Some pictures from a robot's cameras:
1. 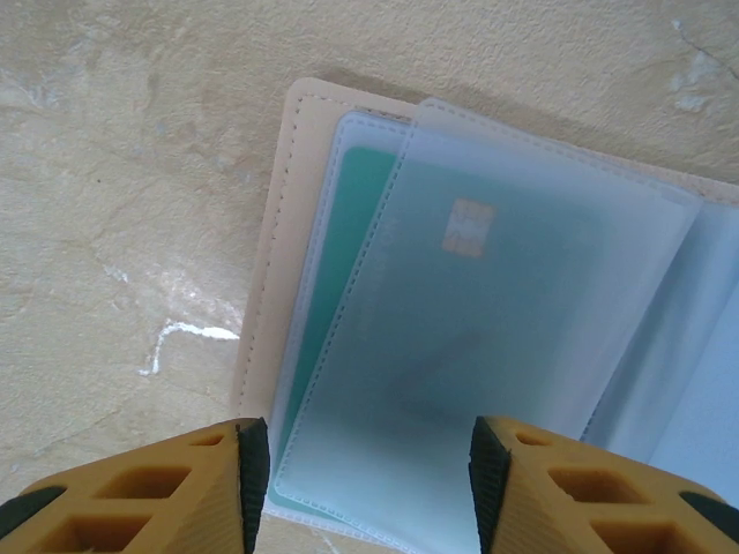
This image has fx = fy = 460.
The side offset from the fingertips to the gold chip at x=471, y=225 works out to 2.0 cm to the right.
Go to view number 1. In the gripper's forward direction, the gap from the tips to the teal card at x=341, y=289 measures 1.8 cm.
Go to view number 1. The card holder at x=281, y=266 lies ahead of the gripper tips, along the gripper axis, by 2.8 cm.
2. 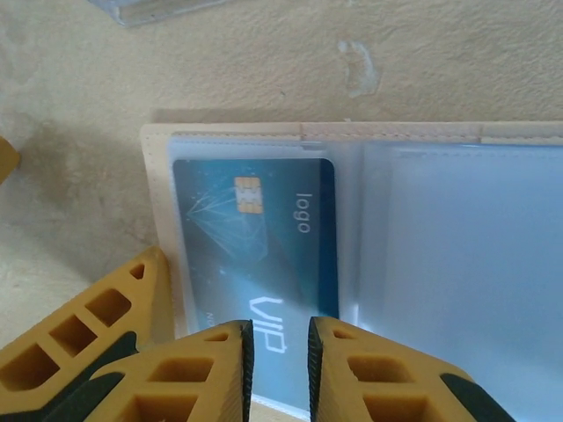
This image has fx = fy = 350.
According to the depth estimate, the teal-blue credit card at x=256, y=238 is 10.7 cm from the camera.
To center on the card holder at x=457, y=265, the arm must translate right.
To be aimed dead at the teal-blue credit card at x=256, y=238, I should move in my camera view up.
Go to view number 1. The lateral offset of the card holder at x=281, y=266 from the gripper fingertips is 2.1 cm to the left.
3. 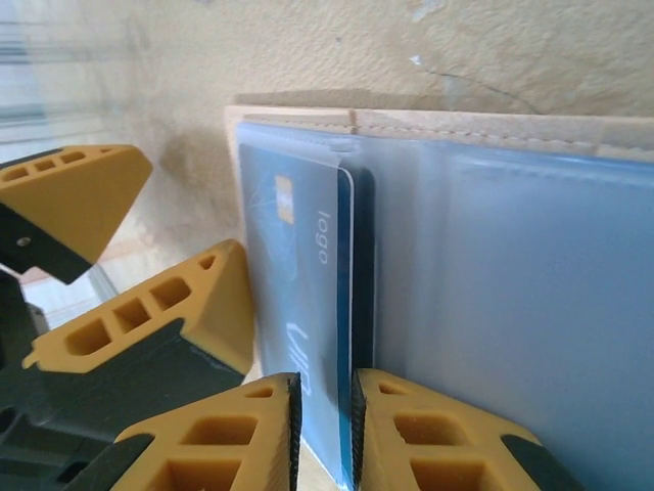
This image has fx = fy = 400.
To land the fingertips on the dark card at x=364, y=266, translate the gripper 0.8 cm to the right, 2.8 cm up and 0.8 cm forward.
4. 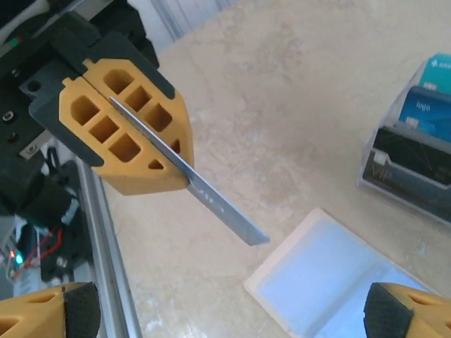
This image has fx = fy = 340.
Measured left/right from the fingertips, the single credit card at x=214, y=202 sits 0.8 cm to the left.
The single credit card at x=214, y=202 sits 15.6 cm from the camera.
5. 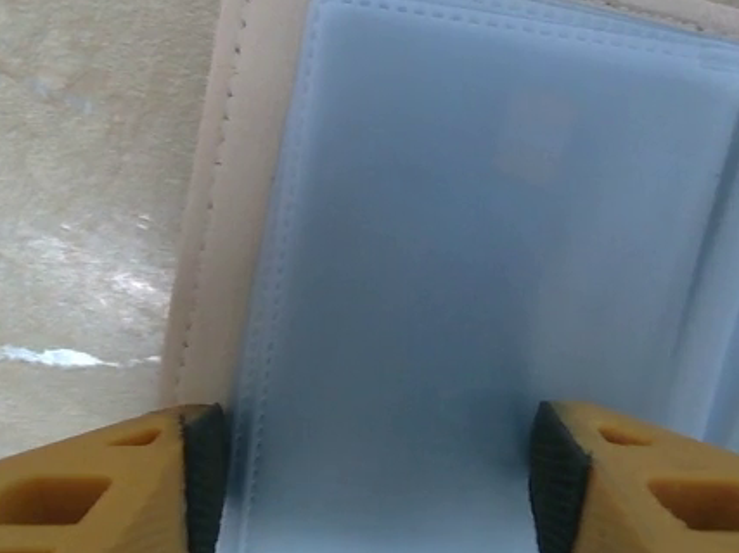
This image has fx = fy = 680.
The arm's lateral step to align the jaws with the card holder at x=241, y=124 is 1.9 cm to the left.
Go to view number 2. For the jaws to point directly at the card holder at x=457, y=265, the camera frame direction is up.
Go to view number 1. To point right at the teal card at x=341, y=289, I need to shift 0.6 cm to the left and 2.5 cm up.
